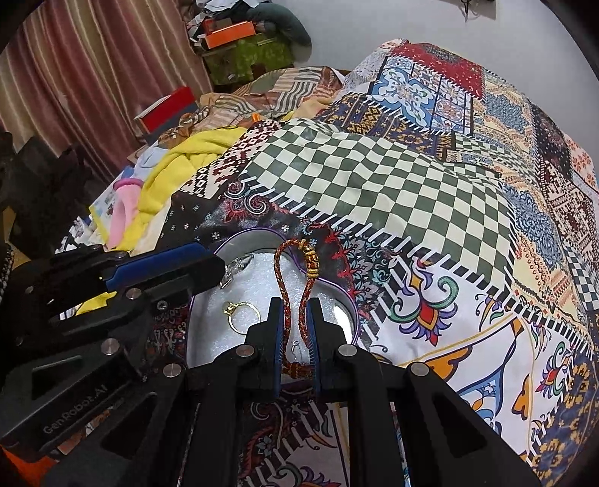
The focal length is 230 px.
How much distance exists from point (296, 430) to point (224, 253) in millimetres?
122

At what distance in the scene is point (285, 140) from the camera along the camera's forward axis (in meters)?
0.222

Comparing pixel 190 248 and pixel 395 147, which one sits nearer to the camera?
pixel 190 248

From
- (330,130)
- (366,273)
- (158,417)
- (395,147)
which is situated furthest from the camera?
(330,130)

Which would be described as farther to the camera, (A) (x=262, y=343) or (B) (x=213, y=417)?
(A) (x=262, y=343)

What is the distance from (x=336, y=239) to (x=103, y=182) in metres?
1.728

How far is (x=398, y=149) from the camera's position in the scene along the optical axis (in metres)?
0.208

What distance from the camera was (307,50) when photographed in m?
1.180

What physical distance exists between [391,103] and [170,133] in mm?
693

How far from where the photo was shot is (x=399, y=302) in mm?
138

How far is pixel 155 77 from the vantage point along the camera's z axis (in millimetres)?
1037

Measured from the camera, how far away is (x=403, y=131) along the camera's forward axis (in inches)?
13.27

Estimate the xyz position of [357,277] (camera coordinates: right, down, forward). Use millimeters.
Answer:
(40, 23, 156)

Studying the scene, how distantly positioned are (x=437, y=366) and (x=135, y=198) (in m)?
0.603

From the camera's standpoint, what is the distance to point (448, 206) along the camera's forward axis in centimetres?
15.0

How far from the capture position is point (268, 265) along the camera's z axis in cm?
14.9

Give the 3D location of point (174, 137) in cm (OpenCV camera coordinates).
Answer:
(-40.0, -34.5, 62.1)

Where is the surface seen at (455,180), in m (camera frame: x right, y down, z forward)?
(0.136, -0.055, 0.166)

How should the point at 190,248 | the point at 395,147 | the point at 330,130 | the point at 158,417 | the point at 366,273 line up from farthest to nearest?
the point at 330,130
the point at 395,147
the point at 366,273
the point at 190,248
the point at 158,417

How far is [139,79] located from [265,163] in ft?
5.253

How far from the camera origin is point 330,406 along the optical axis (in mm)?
114

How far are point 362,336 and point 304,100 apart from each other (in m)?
0.787

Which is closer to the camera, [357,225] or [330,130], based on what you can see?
[357,225]
